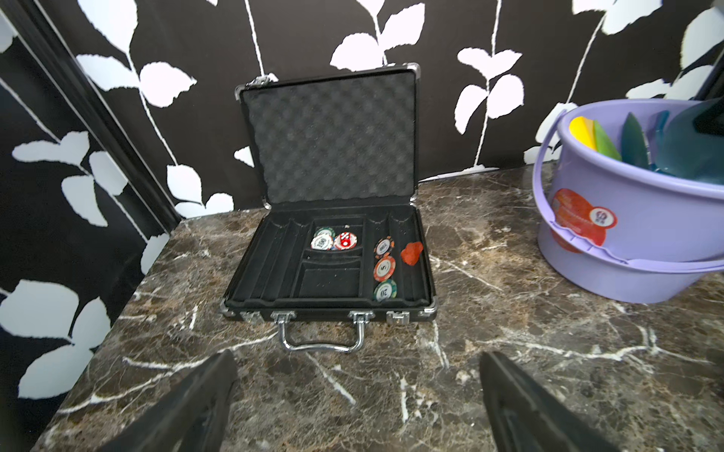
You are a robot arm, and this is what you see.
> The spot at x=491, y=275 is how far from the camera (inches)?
14.8
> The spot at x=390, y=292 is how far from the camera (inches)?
13.5
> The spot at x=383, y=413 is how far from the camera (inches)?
10.5
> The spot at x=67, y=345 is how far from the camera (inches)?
14.7
